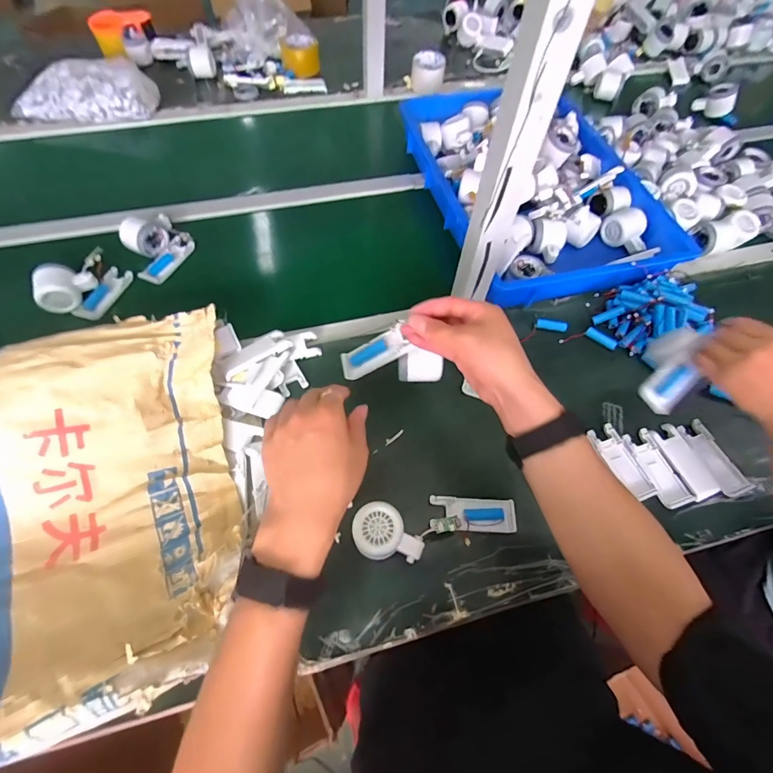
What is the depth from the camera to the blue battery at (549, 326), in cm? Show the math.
Edges: (535, 322), (568, 328)
Physical size across the line of sight ≈ 5.4 cm
Size in pixels = √((568 − 535)² + (328 − 322)²) = 34 px
Focal length ≈ 400 px
Depth = focal length × physical size ÷ size in pixels = 400 × 5.4 ÷ 34 = 63.5 cm
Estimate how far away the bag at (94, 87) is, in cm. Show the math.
Edges: (13, 102), (160, 99)
Physical size across the line of sight ≈ 32.4 cm
Size in pixels = √((160 − 13)² + (102 − 99)²) = 147 px
Depth = focal length × physical size ÷ size in pixels = 400 × 32.4 ÷ 147 = 88.2 cm
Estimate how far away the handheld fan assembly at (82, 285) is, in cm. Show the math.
Edges: (30, 279), (133, 279)
Physical size across the line of sight ≈ 16.5 cm
Size in pixels = 133 − 30 = 103 px
Depth = focal length × physical size ÷ size in pixels = 400 × 16.5 ÷ 103 = 64.1 cm
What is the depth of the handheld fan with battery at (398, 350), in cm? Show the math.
Edges: (341, 357), (442, 357)
Physical size across the line of sight ≈ 12.4 cm
Size in pixels = 442 − 341 = 101 px
Depth = focal length × physical size ÷ size in pixels = 400 × 12.4 ÷ 101 = 49.1 cm
